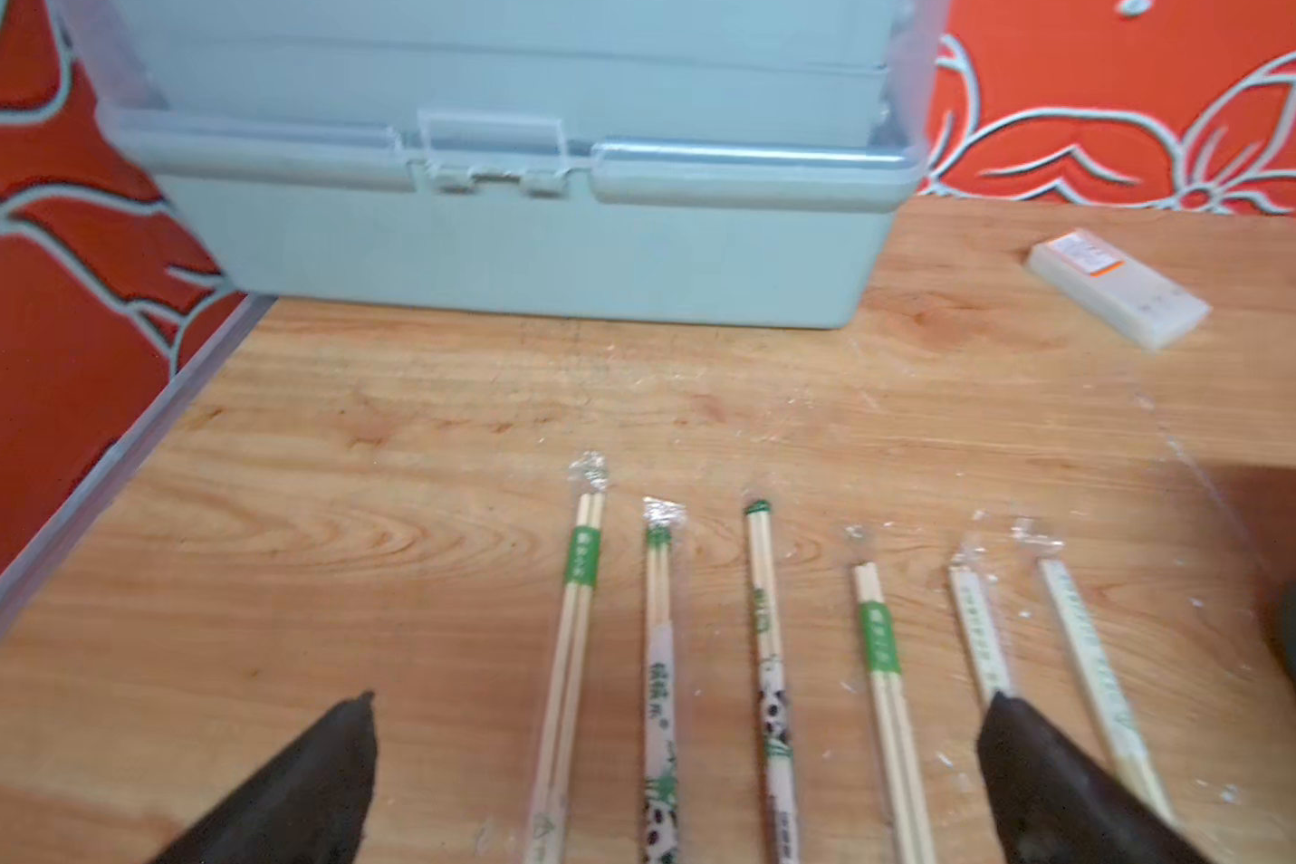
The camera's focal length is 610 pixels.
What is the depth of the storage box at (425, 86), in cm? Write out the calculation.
True span ≈ 41.7 cm
Opposite edges: (95, 83), (929, 93)
Span in pixels = √((929 − 95)² + (93 − 83)²) = 834 px
Distance from the camera = focal length × true span ÷ span in pixels = 610 × 41.7 ÷ 834 = 30.5 cm
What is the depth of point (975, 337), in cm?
38.4
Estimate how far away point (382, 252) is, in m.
0.35
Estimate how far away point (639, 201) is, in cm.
31.1
